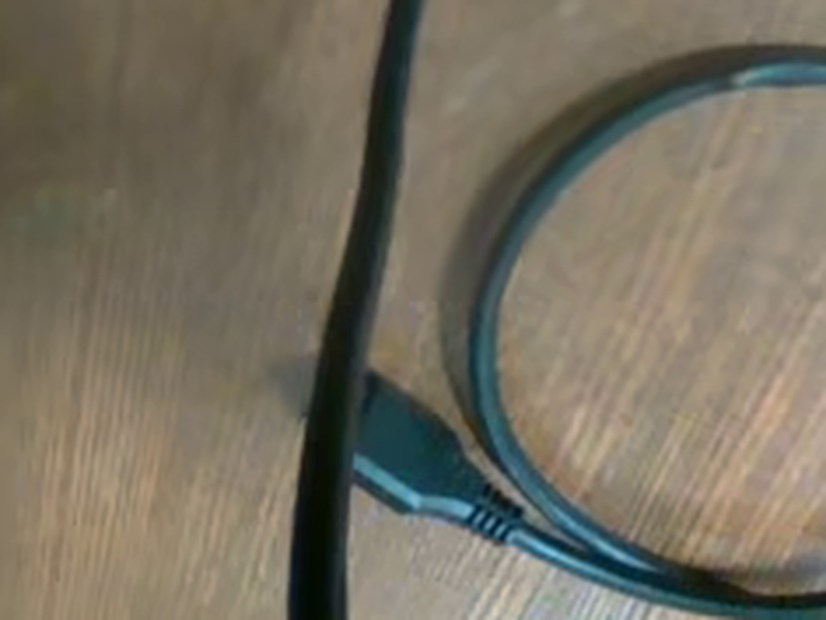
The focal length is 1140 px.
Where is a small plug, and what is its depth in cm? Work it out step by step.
Position in the image: (418, 471)
Edge pixels: (395, 510), (454, 436)
Size in pixels = sqrt((454 - 395)**2 + (510 - 436)**2) = 95 px
Real size ~ 2.1 cm
Distance from the camera = focal length * real size / size in pixels = 1140 * 2.1 / 95 = 25.2 cm
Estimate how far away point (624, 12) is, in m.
0.191
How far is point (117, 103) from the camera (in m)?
0.229
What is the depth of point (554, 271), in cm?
21.9
